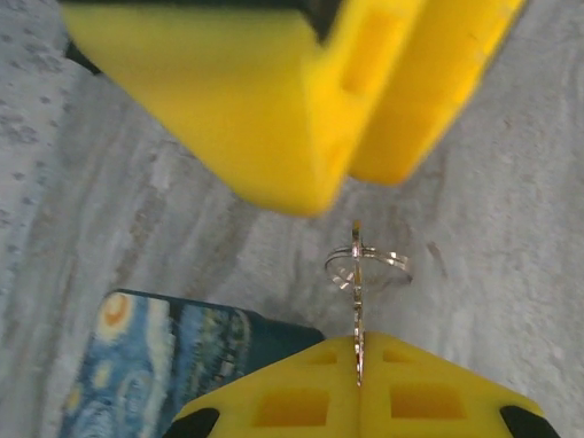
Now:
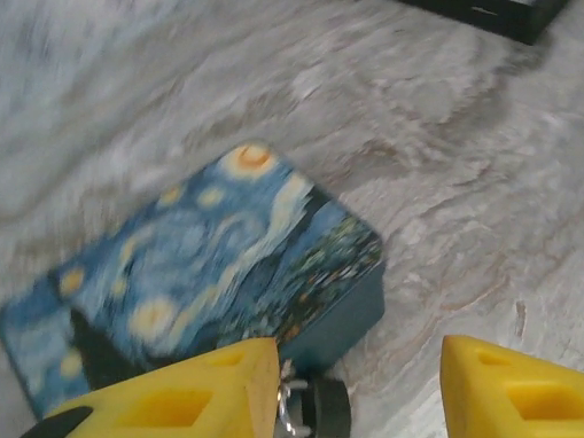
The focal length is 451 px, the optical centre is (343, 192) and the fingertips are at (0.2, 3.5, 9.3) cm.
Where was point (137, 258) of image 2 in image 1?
out of view
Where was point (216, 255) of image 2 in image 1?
[127, 429]
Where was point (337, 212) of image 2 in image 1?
[196, 313]
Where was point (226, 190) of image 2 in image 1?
[110, 357]
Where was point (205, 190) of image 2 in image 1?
[96, 370]
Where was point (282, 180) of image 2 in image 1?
[146, 314]
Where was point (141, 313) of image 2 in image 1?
out of view
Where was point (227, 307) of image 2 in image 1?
out of view
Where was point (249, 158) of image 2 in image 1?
[114, 312]
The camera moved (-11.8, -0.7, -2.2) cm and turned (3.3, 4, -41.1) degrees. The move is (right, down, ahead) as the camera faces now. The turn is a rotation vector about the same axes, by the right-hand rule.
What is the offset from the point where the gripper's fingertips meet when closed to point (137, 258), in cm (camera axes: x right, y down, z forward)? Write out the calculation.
In image 1: out of view, so can't triangulate
Depth by eye ≈ 24.1 cm
Right of the camera = (x − centre x) × depth ÷ focal length = (137 − 343) × 24.1 ÷ 451 = -11.0 cm
Down from the camera = (y − centre y) × depth ÷ focal length = (258 − 192) × 24.1 ÷ 451 = 3.5 cm
From the fingertips = (right, down, depth) − fingertips = (-11.0, 3.5, 24.1) − (0.2, 3.5, 9.3) = (-11.2, 0.0, 14.8) cm
Between the fingers? no
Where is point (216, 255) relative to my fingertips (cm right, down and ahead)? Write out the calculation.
In image 1: (127, 429)
Lens distortion: small
With the camera's turn undone = (127, 429) rotated by (-3.3, -4, 41.1) degrees = (-37, 244)
Shift in x = -37 − 216 = -253 px
Pixels from centre = -37 − 343 = -380 px
Depth = (focal length × move right − pixels from centre × move ahead) ÷ shift = (451 × (-11.8) − (-380) × (-2.2)) ÷ (-253) = (-5321.8 − 836) ÷ (-253) = -6157.8 ÷ (-253) = 24.3 cm
Right of the camera = (x − centre x) × depth ÷ focal length = (216 − 343) × 24.3 ÷ 451 = -6.8 cm
Down from the camera = (y − centre y) × depth ÷ focal length = (255 − 192) × 24.3 ÷ 451 = 3.4 cm
From the fingertips = (right, down, depth) − fingertips = (-6.8, 3.4, 24.3) − (0.2, 3.5, 9.3) = (-7.0, -0.1, 15.0) cm
Between the fingers? no
